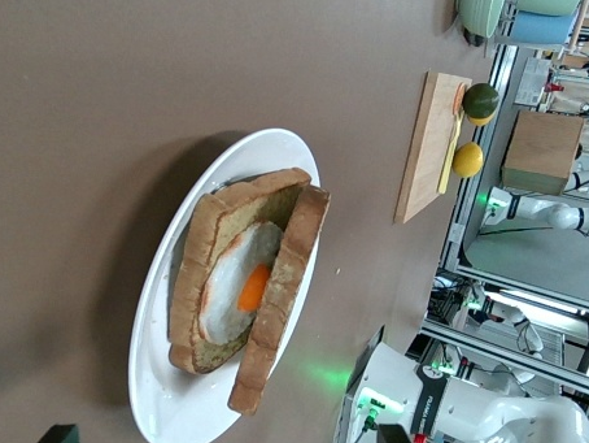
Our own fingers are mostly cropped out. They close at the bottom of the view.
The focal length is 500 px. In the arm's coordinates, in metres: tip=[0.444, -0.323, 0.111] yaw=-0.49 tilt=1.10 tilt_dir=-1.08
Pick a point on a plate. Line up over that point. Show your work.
Plate: at (180, 408)
Spot straight below the gripper: (5, 314)
Gap right in the image: about 0.072 m
Gap up in the image: about -0.131 m
Image right, in the arm's axes = (cos(yaw), sin(yaw)) = (cos(-0.49), sin(-0.49)) = (0.882, -0.471)
Image up, in the arm's axes = (-sin(yaw), cos(yaw)) = (0.471, 0.882)
Move = gap right * image right + gap up * image up = 0.072 * (0.882, -0.471) + (-0.131) * (0.471, 0.882) = (0.002, -0.149) m
Target = tip + move = (0.444, -0.323) + (0.002, -0.149) = (0.446, -0.472) m
Distance to move = sqrt(0.002^2 + (-0.149)^2) = 0.149 m
Lined up already (within 0.02 m)? 0.149 >= 0.02, so no
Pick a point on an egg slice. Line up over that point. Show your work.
Egg slice: at (232, 294)
Spot straight below the gripper: (5, 314)
Gap right in the image: about 0.116 m
Gap up in the image: about -0.058 m (measured in the arm's xy plane; from this camera angle, the point appears above the landing spot)
Image right, in the arm's axes = (cos(yaw), sin(yaw)) = (cos(-0.49), sin(-0.49)) = (0.882, -0.471)
Image up, in the arm's axes = (-sin(yaw), cos(yaw)) = (0.471, 0.882)
Move = gap right * image right + gap up * image up = 0.116 * (0.882, -0.471) + (-0.058) * (0.471, 0.882) = (0.075, -0.106) m
Target = tip + move = (0.444, -0.323) + (0.075, -0.106) = (0.519, -0.429) m
Distance to move = sqrt(0.075^2 + (-0.106)^2) = 0.130 m
Lined up already (within 0.02 m)? 0.130 >= 0.02, so no
